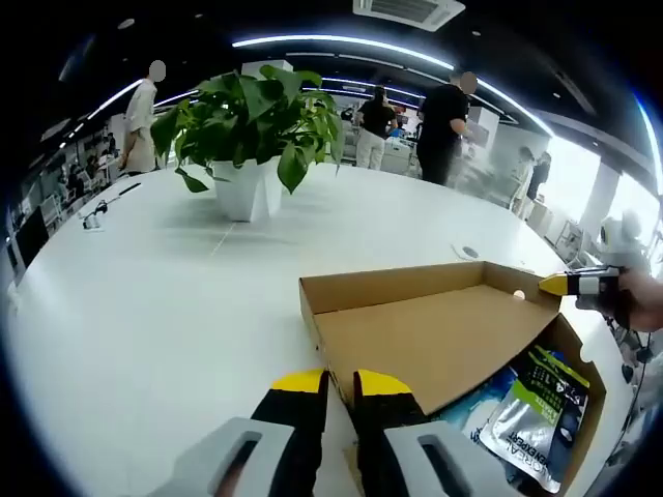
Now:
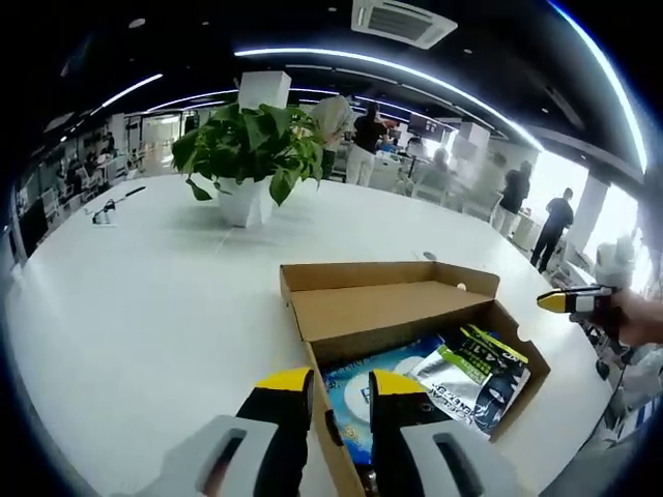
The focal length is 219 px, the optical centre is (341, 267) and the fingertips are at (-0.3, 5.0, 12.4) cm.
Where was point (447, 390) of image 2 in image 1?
[524, 440]
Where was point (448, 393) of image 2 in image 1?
[524, 445]
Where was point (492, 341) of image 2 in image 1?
[558, 364]
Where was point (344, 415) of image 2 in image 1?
out of view
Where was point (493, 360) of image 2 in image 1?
[562, 391]
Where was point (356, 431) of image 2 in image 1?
out of view
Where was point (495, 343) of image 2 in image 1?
[561, 367]
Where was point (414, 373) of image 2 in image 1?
[489, 425]
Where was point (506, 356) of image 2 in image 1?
[572, 383]
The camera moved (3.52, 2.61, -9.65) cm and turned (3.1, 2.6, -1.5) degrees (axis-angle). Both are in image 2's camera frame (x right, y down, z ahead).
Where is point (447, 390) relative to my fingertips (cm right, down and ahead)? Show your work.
In image 1: (524, 440)
Lens distortion: too large to triangulate
Estimated depth ≈ 18.1 cm
Right of the camera ≈ 11.1 cm
Down from the camera ≈ 12.7 cm
Offset = (right, down, depth) - fingertips = (11.1, 12.7, 18.1) - (-0.3, 5.0, 12.4) = (11.4, 7.7, 5.7) cm
Would the fingertips close on that exact spot? no
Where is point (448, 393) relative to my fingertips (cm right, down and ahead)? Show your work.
In image 1: (524, 445)
Lens distortion: too large to triangulate
Estimated depth ≈ 17.7 cm
Right of the camera ≈ 10.9 cm
Down from the camera ≈ 12.9 cm
Offset = (right, down, depth) - fingertips = (10.9, 12.9, 17.7) - (-0.3, 5.0, 12.4) = (11.2, 7.9, 5.3) cm
Would the fingertips close on that exact spot? no
